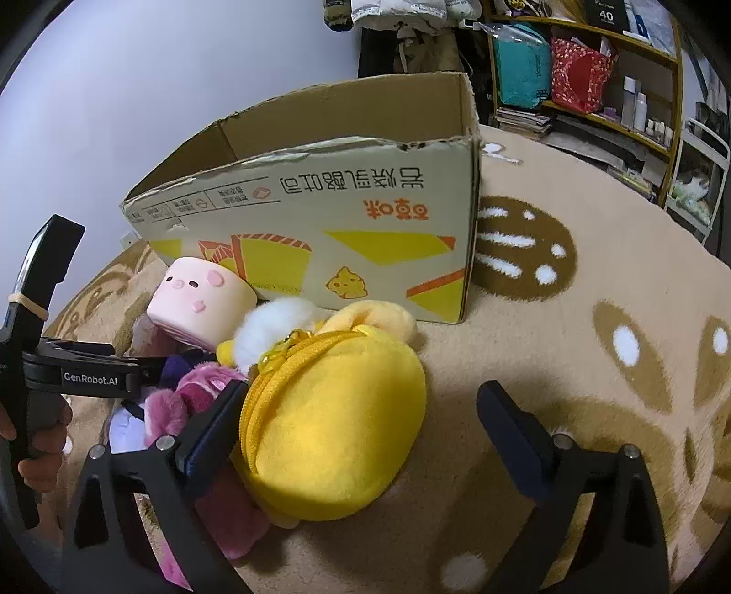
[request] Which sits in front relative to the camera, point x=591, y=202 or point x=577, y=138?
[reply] That's point x=591, y=202.
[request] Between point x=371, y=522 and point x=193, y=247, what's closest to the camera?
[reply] Point x=371, y=522 is closer to the camera.
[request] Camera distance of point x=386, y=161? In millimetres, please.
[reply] It's about 87 millimeters away.
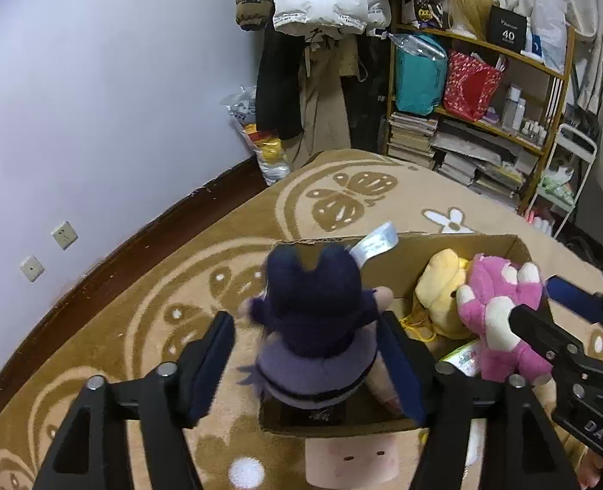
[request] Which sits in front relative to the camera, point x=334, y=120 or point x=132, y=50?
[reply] That's point x=132, y=50.
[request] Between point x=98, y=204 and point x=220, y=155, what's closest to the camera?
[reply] Point x=98, y=204 is closer to the camera.
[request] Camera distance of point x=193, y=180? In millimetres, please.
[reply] It's about 1117 millimeters away.
